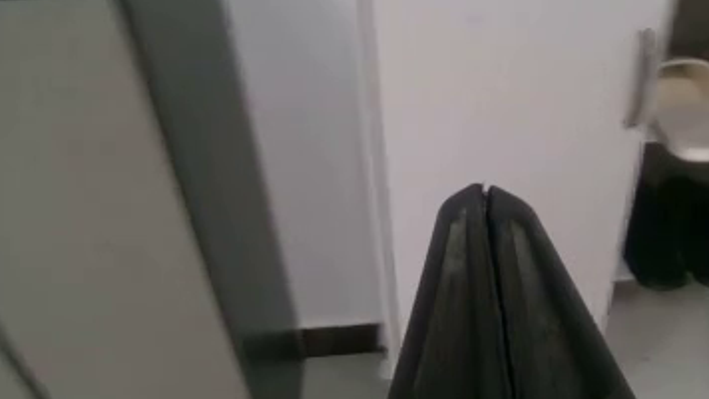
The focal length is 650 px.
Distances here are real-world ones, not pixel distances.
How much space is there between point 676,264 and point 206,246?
0.582m

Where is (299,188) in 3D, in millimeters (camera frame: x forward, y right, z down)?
(1022, -80, -15)

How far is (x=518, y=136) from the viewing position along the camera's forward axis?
623mm

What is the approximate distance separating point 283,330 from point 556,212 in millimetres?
545

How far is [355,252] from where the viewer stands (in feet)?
3.575

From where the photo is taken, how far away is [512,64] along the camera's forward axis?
0.581m

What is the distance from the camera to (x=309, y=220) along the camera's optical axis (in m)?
1.058

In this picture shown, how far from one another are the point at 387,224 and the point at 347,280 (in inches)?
18.41

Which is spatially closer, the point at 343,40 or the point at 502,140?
the point at 502,140

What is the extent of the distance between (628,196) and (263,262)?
0.533 metres

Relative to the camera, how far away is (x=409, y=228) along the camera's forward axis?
693mm

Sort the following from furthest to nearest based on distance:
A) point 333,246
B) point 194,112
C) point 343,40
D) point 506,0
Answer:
point 333,246 → point 343,40 → point 194,112 → point 506,0

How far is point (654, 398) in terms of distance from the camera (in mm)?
900

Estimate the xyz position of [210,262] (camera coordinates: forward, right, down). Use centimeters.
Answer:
(73.4, -15.5, 7.0)

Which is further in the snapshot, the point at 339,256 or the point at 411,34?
the point at 339,256

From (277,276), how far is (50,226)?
415 millimetres

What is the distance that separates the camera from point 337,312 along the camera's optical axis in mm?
1173

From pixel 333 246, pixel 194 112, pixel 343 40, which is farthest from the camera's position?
pixel 333 246

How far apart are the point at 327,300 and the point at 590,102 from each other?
0.674 meters

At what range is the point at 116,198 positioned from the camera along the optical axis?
679 mm

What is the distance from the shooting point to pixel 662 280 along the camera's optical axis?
0.781m

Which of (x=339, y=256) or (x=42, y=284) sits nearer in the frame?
(x=42, y=284)

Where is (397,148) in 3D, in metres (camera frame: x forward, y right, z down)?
(0.634, 0.043, -0.048)
